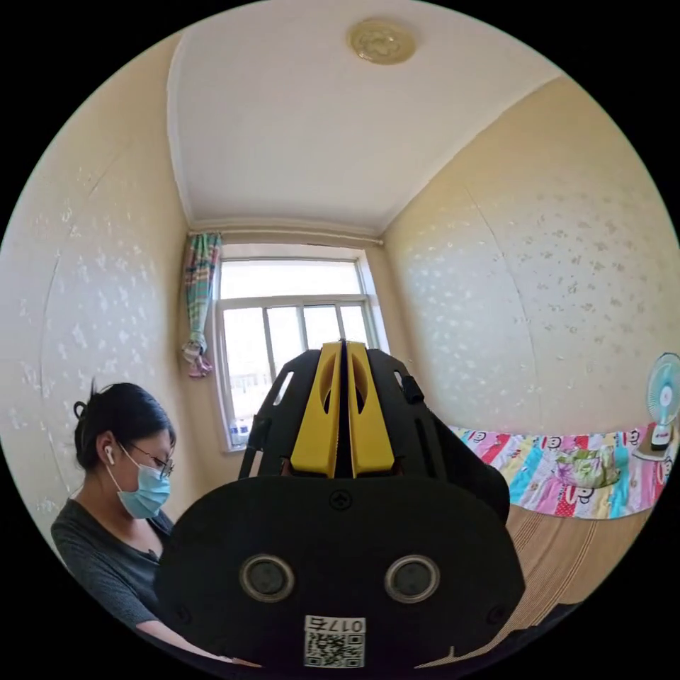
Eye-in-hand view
the spot at (265, 290) depth from viewpoint = 2.17 metres
lens-to-spot at (302, 341) distance = 2.23 metres
lens-to-spot at (511, 309) distance = 1.28 metres
the spot at (217, 333) depth = 1.79 metres
the spot at (316, 238) distance from viewpoint = 2.23 metres
the spot at (208, 202) distance from viewpoint = 1.44 metres
direct distance the spot at (511, 309)–the spot at (302, 341) = 2.13 metres
the spot at (196, 241) distance from lens = 1.53 metres
